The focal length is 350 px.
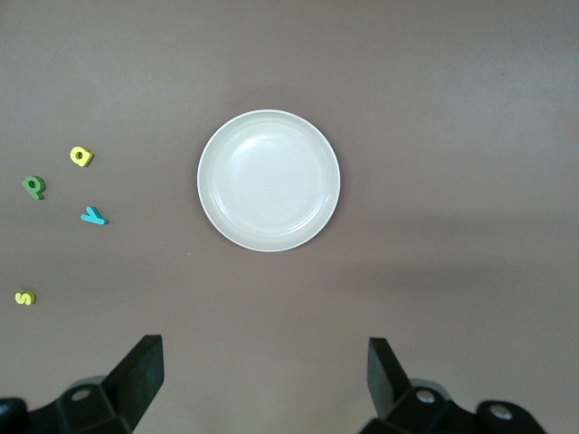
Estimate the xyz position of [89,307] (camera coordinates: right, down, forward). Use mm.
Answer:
(-326, 144, 558)

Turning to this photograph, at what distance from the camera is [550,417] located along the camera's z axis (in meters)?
0.587

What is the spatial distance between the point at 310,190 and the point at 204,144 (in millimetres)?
165

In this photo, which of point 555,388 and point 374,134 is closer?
point 374,134

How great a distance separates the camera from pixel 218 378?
58.3cm

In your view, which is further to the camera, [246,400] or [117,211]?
[246,400]

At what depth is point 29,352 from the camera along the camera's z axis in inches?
22.74

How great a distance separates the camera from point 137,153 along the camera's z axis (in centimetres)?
50.4

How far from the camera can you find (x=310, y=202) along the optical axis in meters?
0.509

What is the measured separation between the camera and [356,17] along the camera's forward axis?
18.20 inches

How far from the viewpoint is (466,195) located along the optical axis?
0.510 meters

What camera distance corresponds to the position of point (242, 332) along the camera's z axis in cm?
56.3

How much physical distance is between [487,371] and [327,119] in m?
0.482

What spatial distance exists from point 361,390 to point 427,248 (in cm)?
26.4

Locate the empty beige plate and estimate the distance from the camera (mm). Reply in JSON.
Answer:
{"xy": [268, 180], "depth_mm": 504}

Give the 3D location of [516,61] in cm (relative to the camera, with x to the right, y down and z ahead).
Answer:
(30.5, -21.4, 47.1)

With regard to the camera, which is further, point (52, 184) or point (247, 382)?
point (247, 382)

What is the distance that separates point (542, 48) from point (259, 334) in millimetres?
579
